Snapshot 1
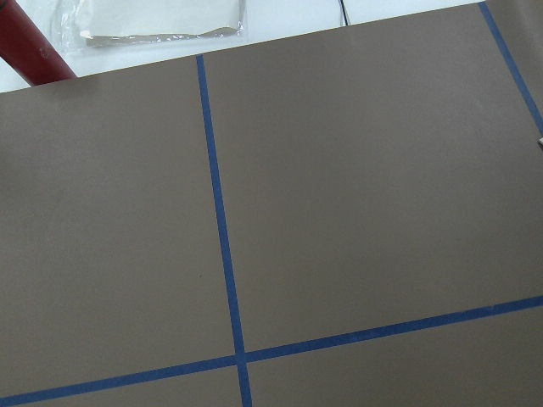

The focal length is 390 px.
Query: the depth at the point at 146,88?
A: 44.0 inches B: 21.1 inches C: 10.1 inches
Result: B
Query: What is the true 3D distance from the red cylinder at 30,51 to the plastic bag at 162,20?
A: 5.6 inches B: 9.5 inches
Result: B
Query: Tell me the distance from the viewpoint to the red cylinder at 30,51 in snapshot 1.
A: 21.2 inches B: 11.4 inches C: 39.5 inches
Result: A
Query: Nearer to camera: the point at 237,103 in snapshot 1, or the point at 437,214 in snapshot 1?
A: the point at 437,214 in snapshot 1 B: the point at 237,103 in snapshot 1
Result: A
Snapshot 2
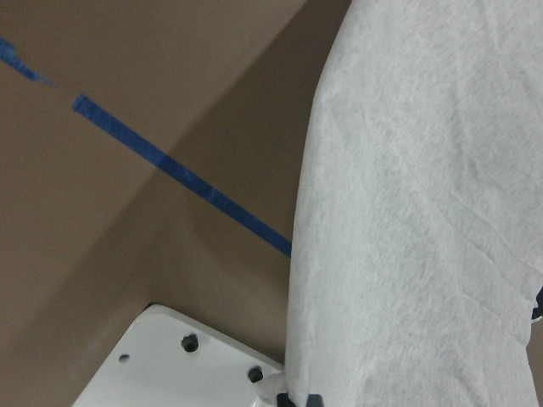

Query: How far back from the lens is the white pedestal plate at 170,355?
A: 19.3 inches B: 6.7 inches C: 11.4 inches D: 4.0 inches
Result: C
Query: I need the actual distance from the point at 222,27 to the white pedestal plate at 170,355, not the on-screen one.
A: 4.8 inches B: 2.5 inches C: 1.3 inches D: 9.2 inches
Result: D
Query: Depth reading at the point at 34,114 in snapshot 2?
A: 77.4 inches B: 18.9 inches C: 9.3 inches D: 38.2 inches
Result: C
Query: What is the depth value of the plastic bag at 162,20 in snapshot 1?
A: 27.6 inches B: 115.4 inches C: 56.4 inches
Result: A
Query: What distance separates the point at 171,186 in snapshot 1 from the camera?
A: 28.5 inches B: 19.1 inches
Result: B
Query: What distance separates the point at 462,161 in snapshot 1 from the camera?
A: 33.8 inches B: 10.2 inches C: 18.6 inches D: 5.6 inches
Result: C
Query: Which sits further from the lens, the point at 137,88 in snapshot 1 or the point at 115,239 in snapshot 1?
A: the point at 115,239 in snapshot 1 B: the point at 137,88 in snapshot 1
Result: B
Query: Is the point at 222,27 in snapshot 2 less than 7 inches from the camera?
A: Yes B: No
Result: B
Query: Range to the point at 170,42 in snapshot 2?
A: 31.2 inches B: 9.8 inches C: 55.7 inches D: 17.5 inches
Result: B
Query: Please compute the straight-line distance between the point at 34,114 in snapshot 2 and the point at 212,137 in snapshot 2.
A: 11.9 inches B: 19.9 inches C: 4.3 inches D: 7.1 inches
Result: C
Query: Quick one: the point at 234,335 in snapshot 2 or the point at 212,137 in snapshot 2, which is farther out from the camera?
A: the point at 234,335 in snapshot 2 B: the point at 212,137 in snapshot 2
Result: A
